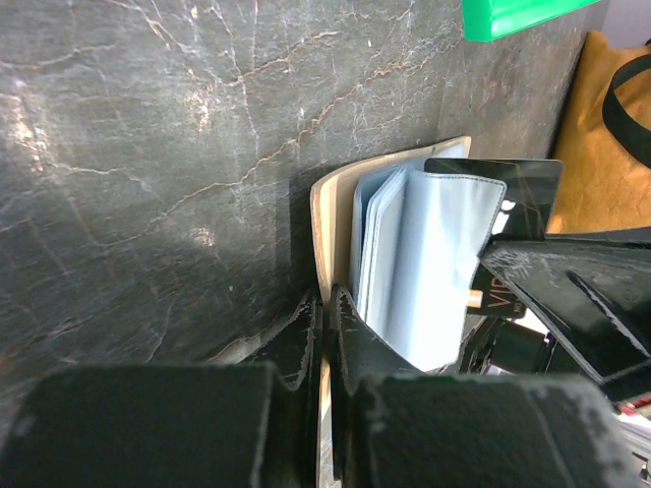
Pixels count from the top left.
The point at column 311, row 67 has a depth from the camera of 0.115 m.
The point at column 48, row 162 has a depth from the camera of 0.069 m.
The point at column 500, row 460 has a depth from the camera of 0.029 m.
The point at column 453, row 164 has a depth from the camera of 0.167 m.
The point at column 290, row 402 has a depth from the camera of 0.045 m.
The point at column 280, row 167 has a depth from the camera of 0.117 m.
